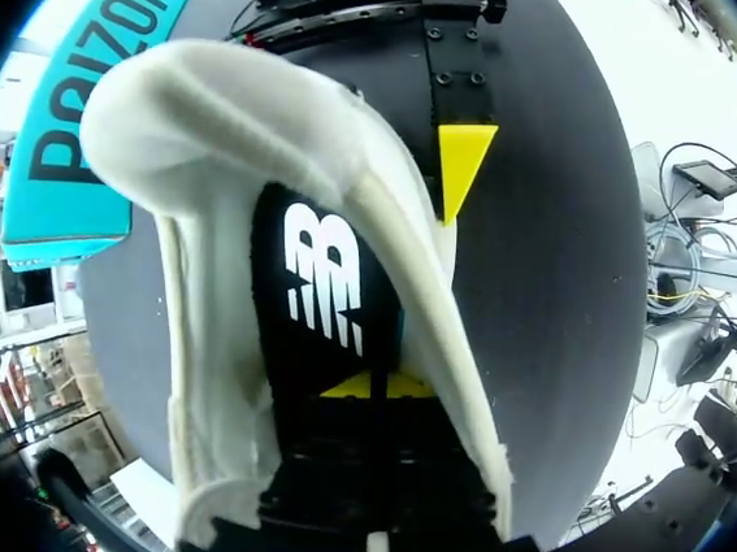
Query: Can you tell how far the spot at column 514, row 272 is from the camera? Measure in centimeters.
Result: approximately 11.6cm
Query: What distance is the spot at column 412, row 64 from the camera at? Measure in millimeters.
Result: approximately 116mm
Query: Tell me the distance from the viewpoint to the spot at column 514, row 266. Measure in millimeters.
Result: approximately 116mm
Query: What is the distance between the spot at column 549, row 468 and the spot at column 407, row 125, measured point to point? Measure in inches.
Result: approximately 8.9in
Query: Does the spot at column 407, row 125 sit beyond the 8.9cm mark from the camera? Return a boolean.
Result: true
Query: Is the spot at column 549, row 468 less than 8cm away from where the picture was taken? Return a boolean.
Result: false
